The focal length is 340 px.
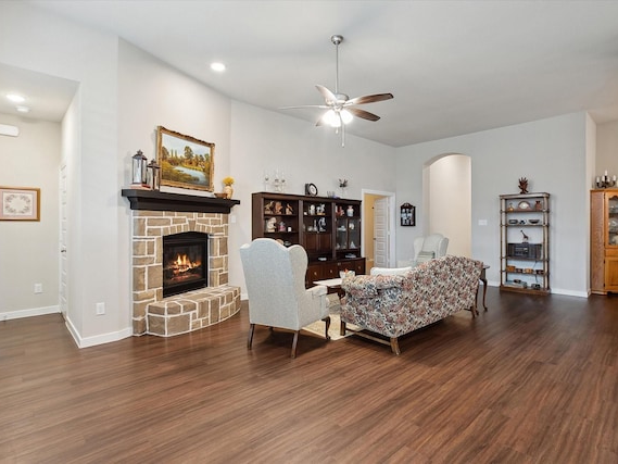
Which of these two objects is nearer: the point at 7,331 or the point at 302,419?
the point at 302,419

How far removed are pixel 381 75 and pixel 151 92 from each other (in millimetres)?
2985

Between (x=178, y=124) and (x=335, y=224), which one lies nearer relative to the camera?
(x=178, y=124)

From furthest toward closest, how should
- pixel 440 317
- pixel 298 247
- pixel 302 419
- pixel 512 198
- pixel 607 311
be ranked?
1. pixel 512 198
2. pixel 607 311
3. pixel 440 317
4. pixel 298 247
5. pixel 302 419

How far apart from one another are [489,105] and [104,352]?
259 inches

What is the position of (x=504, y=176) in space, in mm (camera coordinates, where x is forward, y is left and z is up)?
(7061, -4037, 1143)

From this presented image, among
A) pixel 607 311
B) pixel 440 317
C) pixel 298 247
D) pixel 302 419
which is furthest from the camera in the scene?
pixel 607 311

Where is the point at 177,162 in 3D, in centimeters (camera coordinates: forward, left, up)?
(443, 170, 90)

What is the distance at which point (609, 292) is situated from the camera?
6254 mm

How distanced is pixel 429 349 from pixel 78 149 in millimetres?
4174

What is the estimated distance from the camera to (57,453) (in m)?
1.91

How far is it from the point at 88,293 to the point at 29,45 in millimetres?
2451

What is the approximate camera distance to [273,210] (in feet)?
19.4

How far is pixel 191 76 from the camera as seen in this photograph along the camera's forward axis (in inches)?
185

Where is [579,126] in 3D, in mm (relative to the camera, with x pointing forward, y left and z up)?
(6130, -4850, 1889)

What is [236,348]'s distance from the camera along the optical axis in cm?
351

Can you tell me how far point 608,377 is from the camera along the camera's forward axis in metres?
2.80

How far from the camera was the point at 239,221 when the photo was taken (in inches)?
221

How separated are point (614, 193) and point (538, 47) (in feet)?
13.3

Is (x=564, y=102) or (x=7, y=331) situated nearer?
(x=7, y=331)

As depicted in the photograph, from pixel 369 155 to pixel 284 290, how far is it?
569 centimetres

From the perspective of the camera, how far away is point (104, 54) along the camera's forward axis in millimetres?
3656

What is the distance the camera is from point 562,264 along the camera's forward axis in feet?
20.9
